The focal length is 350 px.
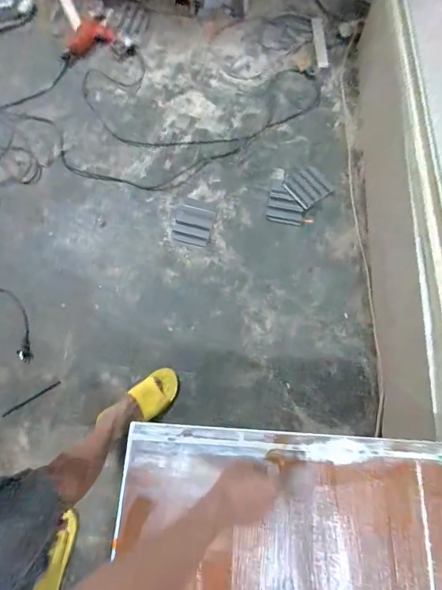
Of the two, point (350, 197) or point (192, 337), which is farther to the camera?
point (350, 197)

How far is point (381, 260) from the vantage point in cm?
128.2

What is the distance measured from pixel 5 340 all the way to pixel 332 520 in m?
1.126

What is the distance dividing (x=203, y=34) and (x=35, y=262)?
4.075 feet

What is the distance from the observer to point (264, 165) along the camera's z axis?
1.350 metres

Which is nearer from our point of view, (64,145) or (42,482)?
(42,482)

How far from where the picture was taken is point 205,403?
1.075 meters

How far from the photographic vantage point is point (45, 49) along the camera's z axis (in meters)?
1.575

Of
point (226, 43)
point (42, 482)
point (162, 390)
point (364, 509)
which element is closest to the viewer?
point (42, 482)

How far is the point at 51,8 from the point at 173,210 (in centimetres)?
114.4

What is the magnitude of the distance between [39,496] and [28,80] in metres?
1.683

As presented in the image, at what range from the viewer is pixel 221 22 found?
5.416 feet

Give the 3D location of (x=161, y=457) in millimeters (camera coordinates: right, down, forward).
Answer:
(-111, 309, 655)

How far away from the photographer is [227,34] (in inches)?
60.53

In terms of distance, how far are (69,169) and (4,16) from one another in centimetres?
83.7

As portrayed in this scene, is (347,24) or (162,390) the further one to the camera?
(347,24)

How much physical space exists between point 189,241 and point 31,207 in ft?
2.006

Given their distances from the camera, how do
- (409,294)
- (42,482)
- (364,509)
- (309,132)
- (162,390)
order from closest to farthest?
(42,482) < (364,509) < (162,390) < (409,294) < (309,132)

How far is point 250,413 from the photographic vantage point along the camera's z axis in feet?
3.512

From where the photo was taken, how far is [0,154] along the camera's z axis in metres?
1.381

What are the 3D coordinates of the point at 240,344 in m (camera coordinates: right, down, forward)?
(0.069, 0.167, 1.155)

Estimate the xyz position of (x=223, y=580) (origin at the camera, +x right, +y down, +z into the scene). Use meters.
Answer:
(0.005, 0.499, 0.594)

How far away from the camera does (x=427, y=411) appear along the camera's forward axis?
115.3 centimetres
